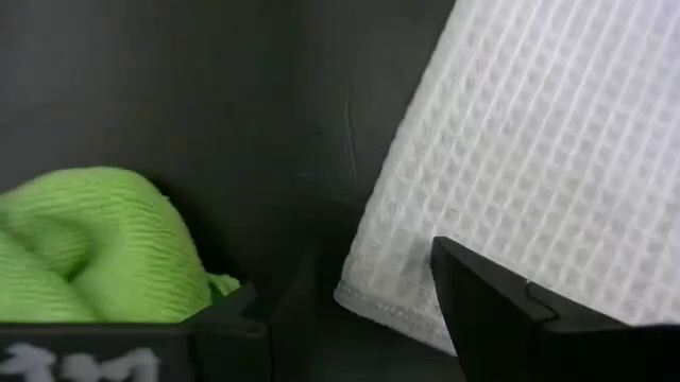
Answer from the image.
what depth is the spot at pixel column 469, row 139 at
4.6 in

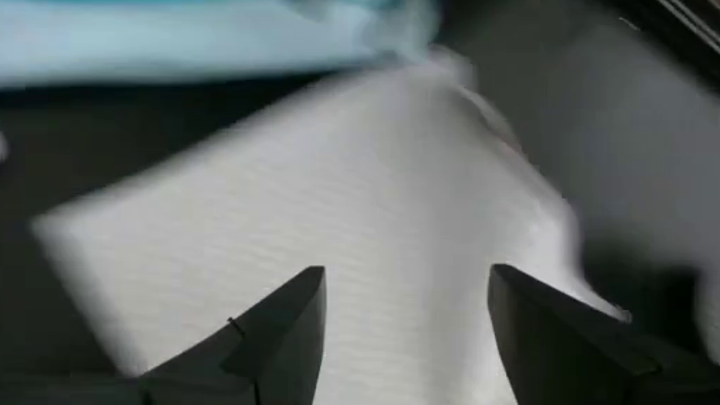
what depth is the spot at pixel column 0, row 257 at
5.6 in

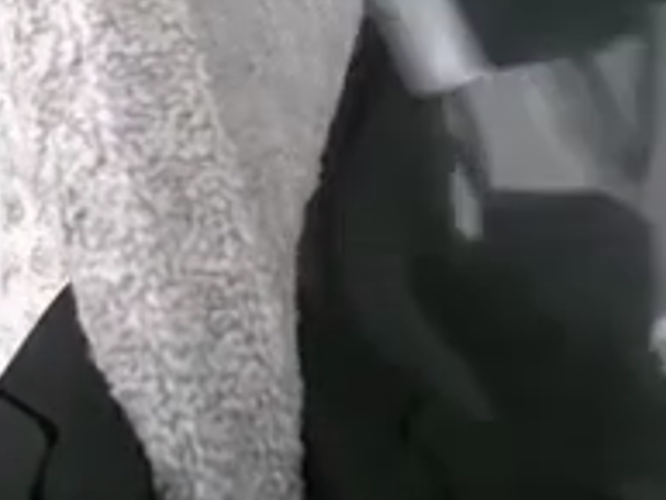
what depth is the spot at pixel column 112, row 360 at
3.0 in

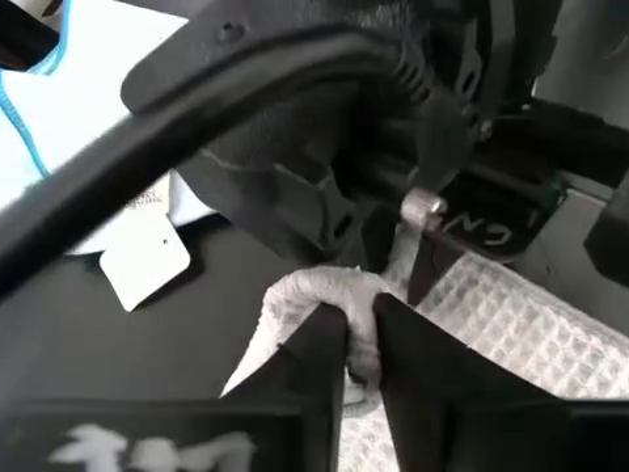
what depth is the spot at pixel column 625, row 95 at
7.7 in

